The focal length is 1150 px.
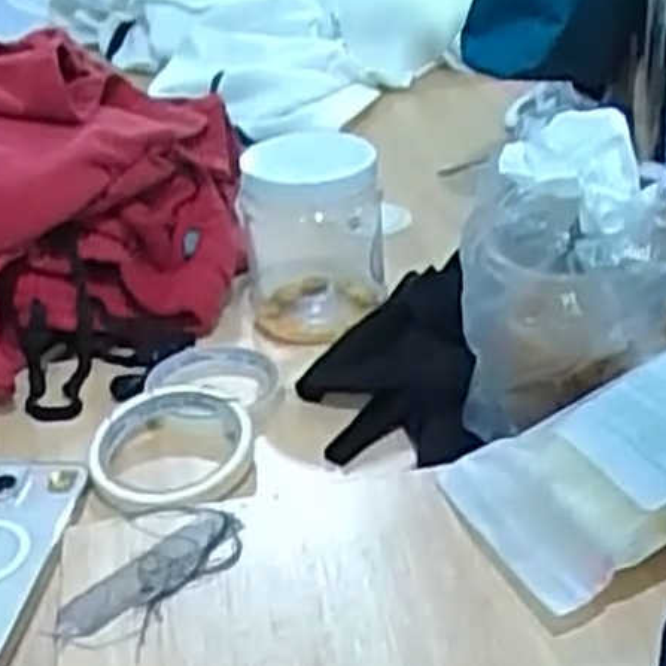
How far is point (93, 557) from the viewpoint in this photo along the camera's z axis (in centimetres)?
54.7

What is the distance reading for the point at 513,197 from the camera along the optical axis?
58.6 cm

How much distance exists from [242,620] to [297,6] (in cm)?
85.6

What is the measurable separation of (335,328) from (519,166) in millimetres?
249

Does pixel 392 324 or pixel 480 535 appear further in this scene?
pixel 392 324

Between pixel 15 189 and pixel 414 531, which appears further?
pixel 15 189

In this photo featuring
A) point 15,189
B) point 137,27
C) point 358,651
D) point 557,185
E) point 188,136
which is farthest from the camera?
point 137,27

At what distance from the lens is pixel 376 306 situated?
0.811m

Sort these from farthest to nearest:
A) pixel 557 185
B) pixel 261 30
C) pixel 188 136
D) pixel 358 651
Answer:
pixel 261 30, pixel 188 136, pixel 557 185, pixel 358 651

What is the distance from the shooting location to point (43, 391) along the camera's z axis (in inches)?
30.14

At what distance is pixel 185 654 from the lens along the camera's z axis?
50.2 cm

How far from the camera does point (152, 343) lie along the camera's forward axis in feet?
2.622

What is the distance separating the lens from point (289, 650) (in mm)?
498

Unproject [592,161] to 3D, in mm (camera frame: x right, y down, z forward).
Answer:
(126, -83, 555)

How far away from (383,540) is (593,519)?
100mm

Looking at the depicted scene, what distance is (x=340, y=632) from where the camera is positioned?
1.658ft

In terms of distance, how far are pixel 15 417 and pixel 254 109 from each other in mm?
508

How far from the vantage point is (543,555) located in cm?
51.5

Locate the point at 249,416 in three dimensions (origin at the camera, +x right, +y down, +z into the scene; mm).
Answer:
(-50, 50, 694)

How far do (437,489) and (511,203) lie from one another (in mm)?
150

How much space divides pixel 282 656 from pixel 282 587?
0.039 m

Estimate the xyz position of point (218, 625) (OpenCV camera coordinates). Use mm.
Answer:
(-50, 128, 515)

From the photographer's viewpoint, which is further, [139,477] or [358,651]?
[139,477]
